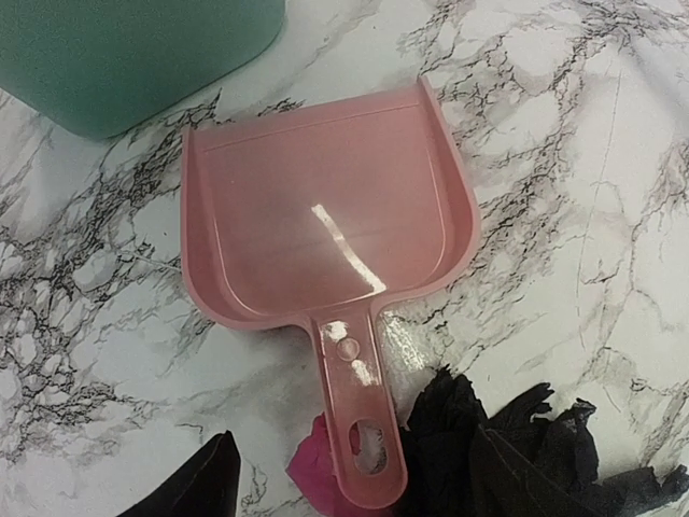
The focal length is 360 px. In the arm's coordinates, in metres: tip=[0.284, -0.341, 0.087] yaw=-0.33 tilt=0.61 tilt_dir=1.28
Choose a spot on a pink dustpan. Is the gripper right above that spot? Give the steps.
Pink dustpan: at (331, 212)
Where the gripper would land: (358, 419)
Offset right in the image ≈ -0.012 m
Offset up in the image ≈ 0.096 m
Image right, in the arm's axes = (cos(yaw), sin(yaw)) = (cos(-0.33), sin(-0.33)) = (0.946, -0.324)
Image up, in the arm's axes = (-sin(yaw), cos(yaw)) = (0.324, 0.946)
Move = offset right * image right + offset up * image up = -0.012 * (0.946, -0.324) + 0.096 * (0.324, 0.946) = (0.020, 0.095) m
New position = tip + move = (0.284, -0.341) + (0.020, 0.095) = (0.304, -0.246) m
Length of the move = sqrt(0.020^2 + 0.095^2) = 0.097 m
Lined up (within 0.02 m)? 0.097 >= 0.02, so no
